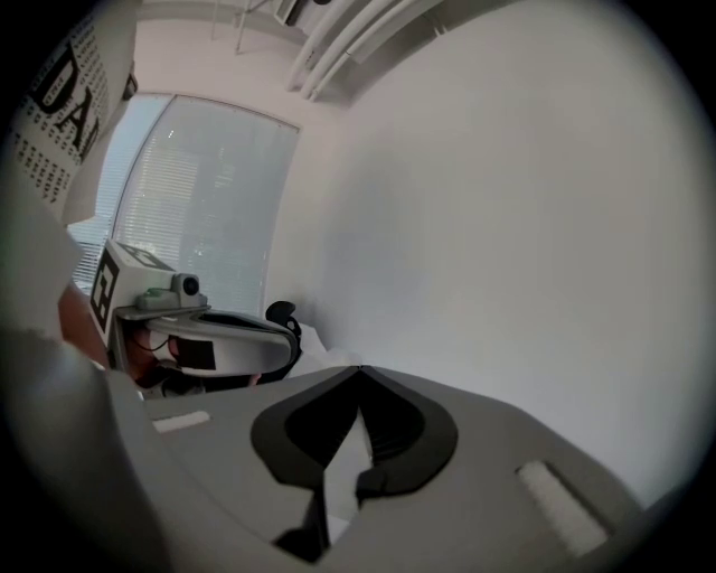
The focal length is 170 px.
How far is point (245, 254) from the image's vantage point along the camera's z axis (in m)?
0.978

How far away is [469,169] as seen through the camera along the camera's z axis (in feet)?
1.180

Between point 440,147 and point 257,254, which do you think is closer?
point 440,147

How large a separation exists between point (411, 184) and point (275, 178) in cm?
100.8

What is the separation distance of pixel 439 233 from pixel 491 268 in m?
0.173

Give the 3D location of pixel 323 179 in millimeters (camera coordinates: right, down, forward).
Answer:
(-282, -831, 1200)

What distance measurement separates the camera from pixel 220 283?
35.41 inches

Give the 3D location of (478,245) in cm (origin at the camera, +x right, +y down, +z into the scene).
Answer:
(28.2, -9.2, 34.7)

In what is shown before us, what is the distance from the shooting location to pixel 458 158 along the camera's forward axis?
1.258 feet

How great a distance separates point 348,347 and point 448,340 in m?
0.449

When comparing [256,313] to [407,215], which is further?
[256,313]

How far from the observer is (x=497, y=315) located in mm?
301

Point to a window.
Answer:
[203, 203]

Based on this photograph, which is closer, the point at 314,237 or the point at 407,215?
the point at 407,215

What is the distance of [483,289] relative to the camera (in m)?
0.331

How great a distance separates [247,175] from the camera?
2.959 feet

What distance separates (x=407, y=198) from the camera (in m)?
0.534

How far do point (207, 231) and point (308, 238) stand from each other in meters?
0.688
